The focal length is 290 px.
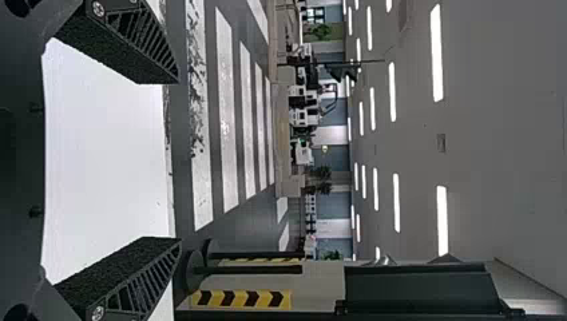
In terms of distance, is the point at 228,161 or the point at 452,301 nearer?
the point at 452,301

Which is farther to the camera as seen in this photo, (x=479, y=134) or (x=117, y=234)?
(x=479, y=134)

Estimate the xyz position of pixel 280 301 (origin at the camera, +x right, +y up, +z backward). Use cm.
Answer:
(-6.0, -107.9, -219.0)

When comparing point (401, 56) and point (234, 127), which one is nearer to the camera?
point (234, 127)

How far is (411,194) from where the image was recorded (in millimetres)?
5283

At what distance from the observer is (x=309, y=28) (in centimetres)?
1259.4

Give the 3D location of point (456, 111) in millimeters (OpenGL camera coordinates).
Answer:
(2003, 565, -3430)

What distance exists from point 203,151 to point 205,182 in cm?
28.4

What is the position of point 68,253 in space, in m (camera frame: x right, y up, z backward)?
(-0.274, -0.118, -0.360)

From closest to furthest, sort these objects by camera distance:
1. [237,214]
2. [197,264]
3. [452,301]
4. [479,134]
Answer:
1. [452,301]
2. [197,264]
3. [479,134]
4. [237,214]

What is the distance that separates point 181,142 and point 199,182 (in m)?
0.46

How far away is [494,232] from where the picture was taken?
108.41 inches

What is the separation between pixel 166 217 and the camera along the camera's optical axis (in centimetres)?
58.9

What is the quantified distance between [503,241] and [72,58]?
329.1cm

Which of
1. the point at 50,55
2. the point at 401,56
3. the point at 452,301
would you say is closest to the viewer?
the point at 50,55

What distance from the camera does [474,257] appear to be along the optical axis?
313.4cm

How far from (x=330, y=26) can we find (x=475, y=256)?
37.675 ft

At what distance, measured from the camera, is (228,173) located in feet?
10.89

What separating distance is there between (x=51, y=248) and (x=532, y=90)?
2932 millimetres

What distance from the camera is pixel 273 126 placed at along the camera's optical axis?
659.1cm

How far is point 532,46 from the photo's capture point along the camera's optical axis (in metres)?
2.22

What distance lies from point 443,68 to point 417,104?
1041mm

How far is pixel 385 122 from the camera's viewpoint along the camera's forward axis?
23.217 feet
